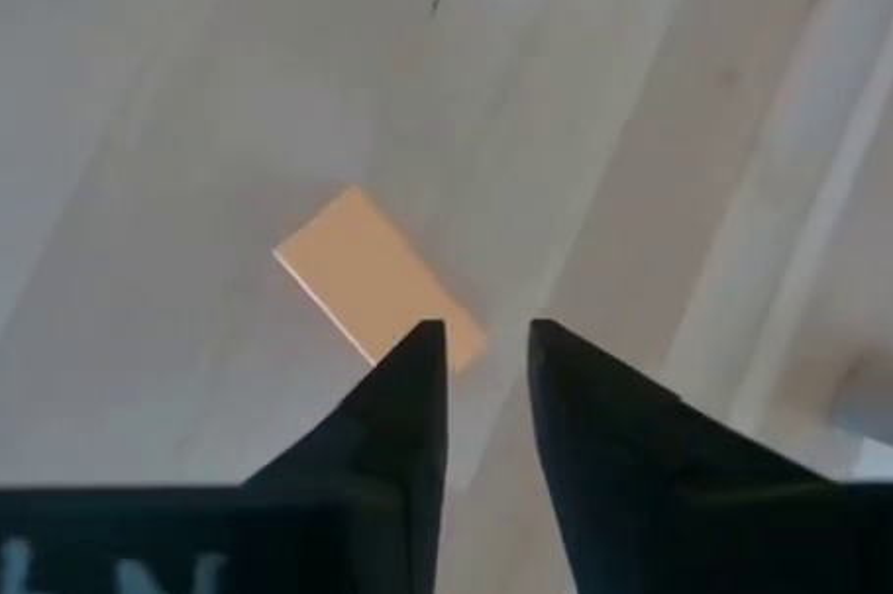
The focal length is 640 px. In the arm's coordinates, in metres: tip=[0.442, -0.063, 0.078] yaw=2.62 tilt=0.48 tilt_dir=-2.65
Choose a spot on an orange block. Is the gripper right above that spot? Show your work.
Orange block: at (379, 279)
Going straight down, the gripper lands at: (379, 326)
Gap right in the image ≈ -0.004 m
Gap up in the image ≈ 0.014 m
Image right, in the arm's axes = (cos(yaw), sin(yaw)) = (cos(2.62), sin(2.62)) = (-0.867, 0.498)
Image up, in the arm's axes = (-sin(yaw), cos(yaw)) = (-0.498, -0.867)
Move = gap right × image right + gap up × image up = -0.004 × (-0.867, 0.498) + 0.014 × (-0.498, -0.867) = (-0.004, -0.014) m
Target = tip + move = (0.442, -0.063) + (-0.004, -0.014) = (0.438, -0.077) m
Length of the move = √((-0.004)² + (-0.014)²) = 0.015 m
Lined up (within 0.02 m)? 0.015 < 0.02, so yes
